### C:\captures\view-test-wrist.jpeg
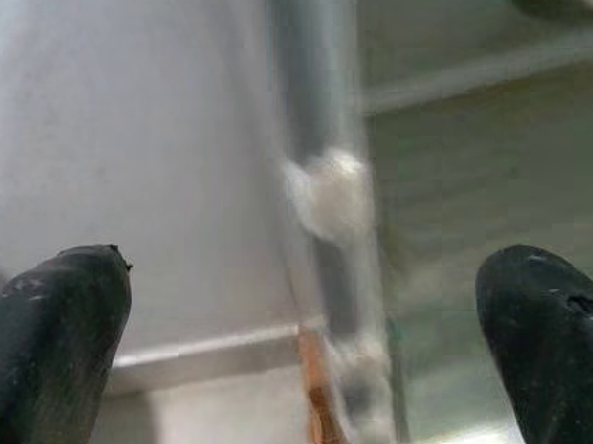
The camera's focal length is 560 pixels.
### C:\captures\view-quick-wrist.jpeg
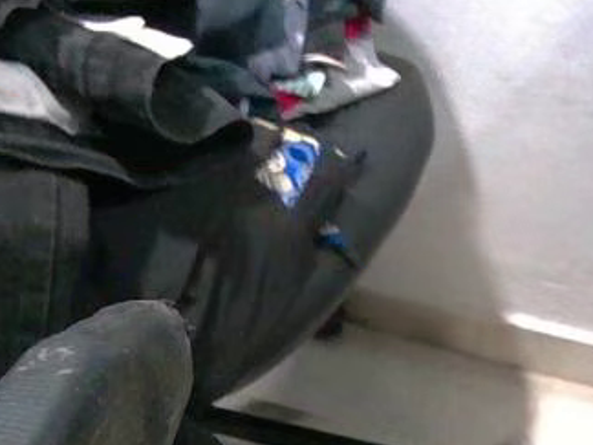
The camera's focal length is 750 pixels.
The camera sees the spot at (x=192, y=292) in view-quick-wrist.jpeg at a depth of 40 centimetres.
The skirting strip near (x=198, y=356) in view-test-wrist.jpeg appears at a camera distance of 91 centimetres.
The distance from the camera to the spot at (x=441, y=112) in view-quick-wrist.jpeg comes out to 83 centimetres.
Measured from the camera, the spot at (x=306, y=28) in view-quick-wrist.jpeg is 60 centimetres away.
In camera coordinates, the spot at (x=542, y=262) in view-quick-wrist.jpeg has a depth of 88 centimetres.
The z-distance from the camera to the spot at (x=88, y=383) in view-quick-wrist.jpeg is 7 centimetres.
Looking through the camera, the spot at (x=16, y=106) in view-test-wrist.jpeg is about 65 centimetres away.
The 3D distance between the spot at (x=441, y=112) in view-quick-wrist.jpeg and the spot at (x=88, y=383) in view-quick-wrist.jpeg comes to 79 centimetres.
